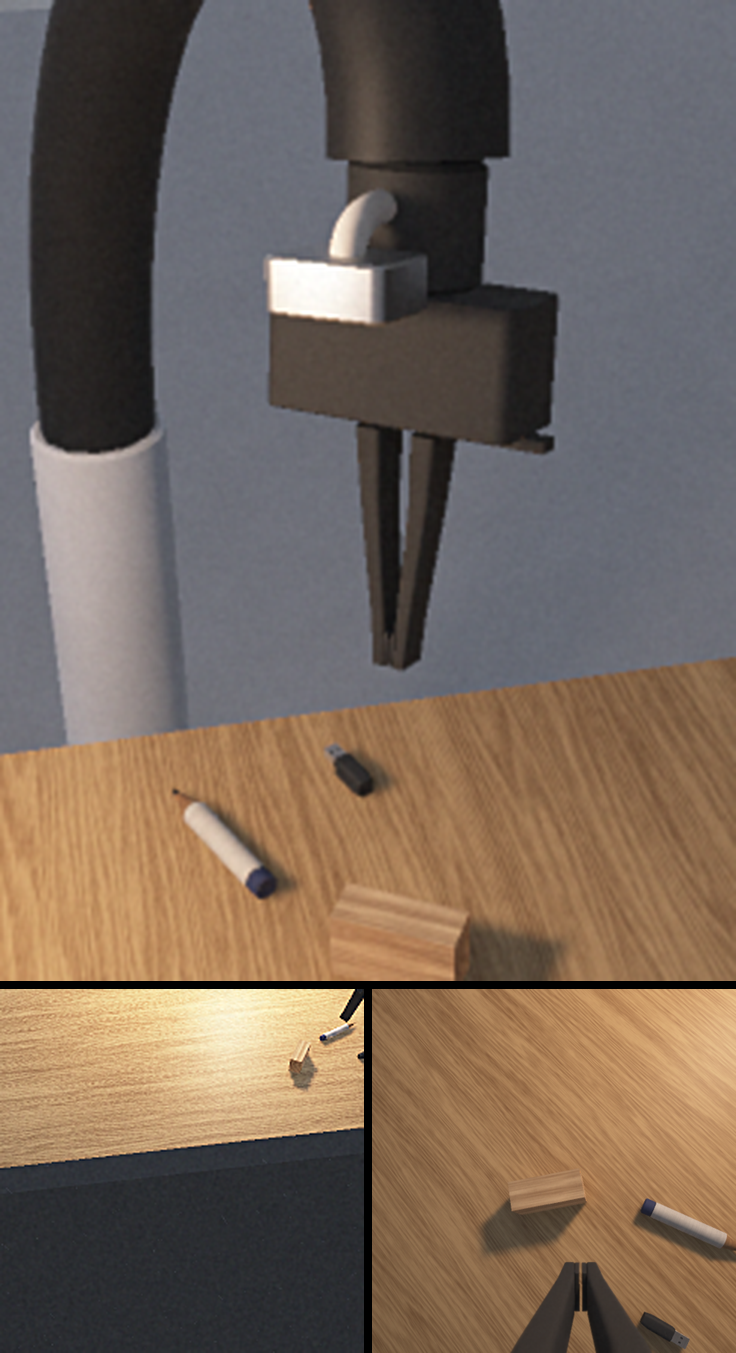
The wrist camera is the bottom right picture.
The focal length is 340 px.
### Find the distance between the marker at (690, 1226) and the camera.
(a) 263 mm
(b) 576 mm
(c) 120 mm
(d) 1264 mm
(a)

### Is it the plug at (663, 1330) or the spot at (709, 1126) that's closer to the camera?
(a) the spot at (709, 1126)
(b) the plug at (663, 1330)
(b)

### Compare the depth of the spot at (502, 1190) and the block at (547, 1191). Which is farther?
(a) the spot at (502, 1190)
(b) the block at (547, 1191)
(a)

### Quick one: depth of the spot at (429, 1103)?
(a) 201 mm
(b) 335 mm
(b)

